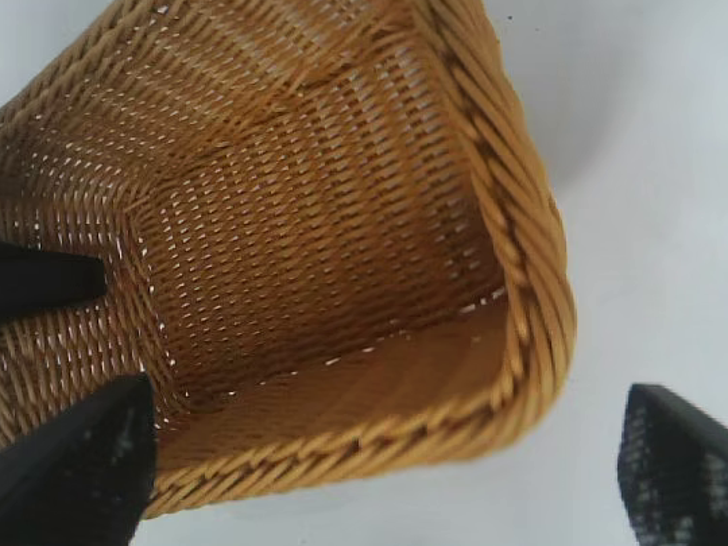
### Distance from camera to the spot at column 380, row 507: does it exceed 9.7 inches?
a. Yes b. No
a. Yes

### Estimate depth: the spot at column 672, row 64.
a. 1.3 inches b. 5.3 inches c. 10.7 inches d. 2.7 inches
c. 10.7 inches

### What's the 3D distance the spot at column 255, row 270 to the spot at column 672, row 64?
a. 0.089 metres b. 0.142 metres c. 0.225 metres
c. 0.225 metres

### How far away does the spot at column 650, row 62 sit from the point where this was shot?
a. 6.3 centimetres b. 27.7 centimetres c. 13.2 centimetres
b. 27.7 centimetres

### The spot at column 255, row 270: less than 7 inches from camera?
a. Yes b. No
b. No

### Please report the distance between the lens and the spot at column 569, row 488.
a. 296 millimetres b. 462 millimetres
a. 296 millimetres

